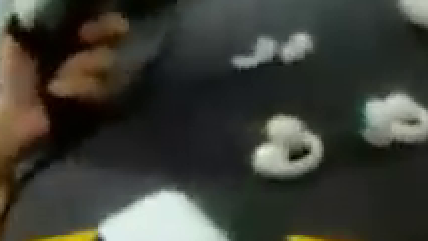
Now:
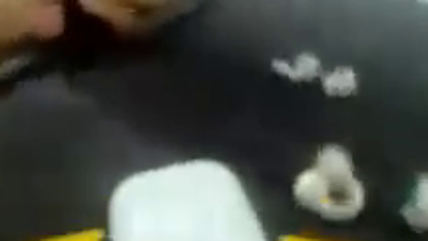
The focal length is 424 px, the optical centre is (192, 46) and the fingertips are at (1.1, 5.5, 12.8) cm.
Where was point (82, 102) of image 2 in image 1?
[85, 171]
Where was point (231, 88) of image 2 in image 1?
[202, 101]
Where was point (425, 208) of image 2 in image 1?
[379, 124]
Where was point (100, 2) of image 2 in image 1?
[66, 84]
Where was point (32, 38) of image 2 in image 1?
[31, 139]
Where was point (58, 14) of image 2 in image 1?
[41, 110]
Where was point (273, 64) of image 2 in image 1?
[233, 62]
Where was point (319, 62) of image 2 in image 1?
[273, 38]
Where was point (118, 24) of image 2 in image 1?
[88, 95]
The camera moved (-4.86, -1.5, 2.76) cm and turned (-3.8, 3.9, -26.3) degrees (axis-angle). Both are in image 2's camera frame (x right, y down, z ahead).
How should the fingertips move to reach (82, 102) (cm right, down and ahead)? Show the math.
In image 1: (85, 171)
Lens distortion: too large to triangulate
Depth by eye ≈ 21.9 cm
Right of the camera ≈ -5.9 cm
Down from the camera ≈ 3.0 cm
Offset = (right, down, depth) - fingertips = (-5.9, 3.0, 21.9) - (1.1, 5.5, 12.8) = (-7.0, -2.5, 9.1) cm
Between the fingers? no
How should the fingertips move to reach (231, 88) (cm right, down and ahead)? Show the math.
In image 1: (202, 101)
Lens distortion: small
Without the rotation = (202, 101) rotated by (3.8, -3.9, 26.3) degrees = (155, 66)
Shift in x = 155 - 231 = -76 px
Pixels from centre = 155 - 192 = -37 px
Depth = (focal length * move right - pixels from centre * move ahead) / shift = (424 * (-4.86) - (-37) * 2.76) / (-76) = (-2060.64 - (-102.12)) / (-76) = -1958.52 / (-76) = 25.8 cm
Right of the camera = (x - centre x) * depth / focal length = (231 - 192) * 25.8 / 424 = 2.4 cm
Down from the camera = (y - centre y) * depth / focal length = (88 - 46) * 25.8 / 424 = 2.6 cm
Offset = (right, down, depth) - fingertips = (2.4, 2.6, 25.8) - (1.1, 5.5, 12.8) = (1.3, -2.9, 13.0) cm
Between the fingers? no
